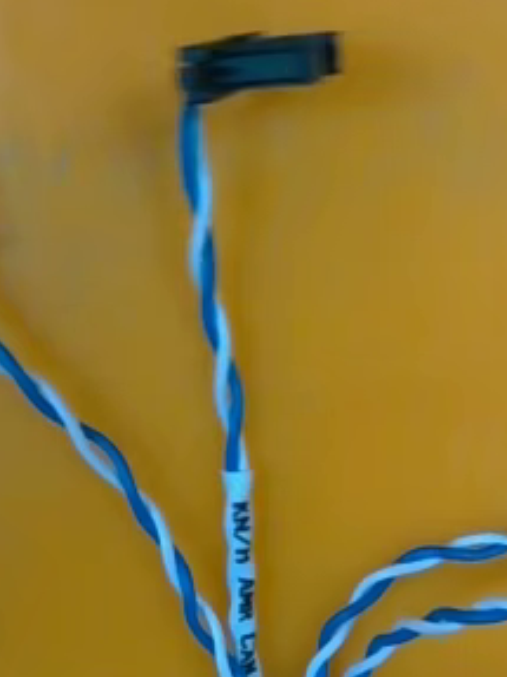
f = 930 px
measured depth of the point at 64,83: 8.8 centimeters.
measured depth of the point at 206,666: 9.5 centimeters.
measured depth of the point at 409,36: 8.5 centimeters.
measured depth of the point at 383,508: 9.1 centimeters.
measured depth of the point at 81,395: 9.2 centimeters.
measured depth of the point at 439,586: 9.2 centimeters.
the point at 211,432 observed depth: 9.1 centimeters.
